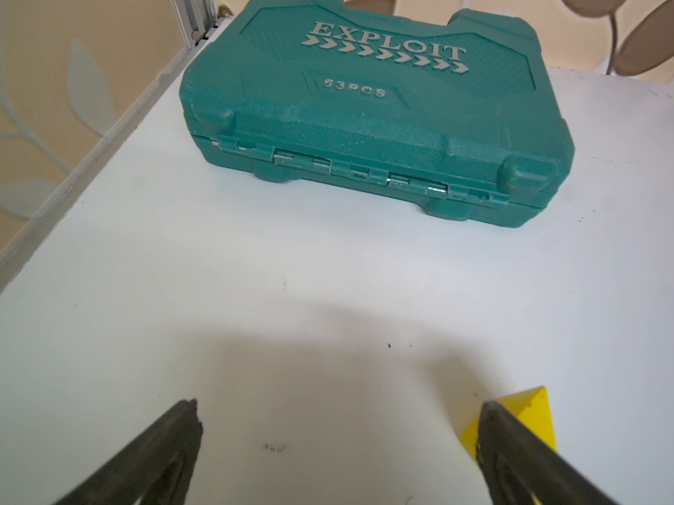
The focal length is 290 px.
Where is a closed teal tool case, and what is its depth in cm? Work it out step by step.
Location: (373, 111)
Endpoints: (188, 66), (570, 134)
Size in the image = √((570 - 188)² + (134 - 66)²) = 388 px
Real size ≈ 23.7 cm
Depth = focal length × real size / size in the image = 290 × 23.7 / 388 = 17.7 cm
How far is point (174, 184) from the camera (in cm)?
20.6
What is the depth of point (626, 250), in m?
0.195
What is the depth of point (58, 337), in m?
0.148
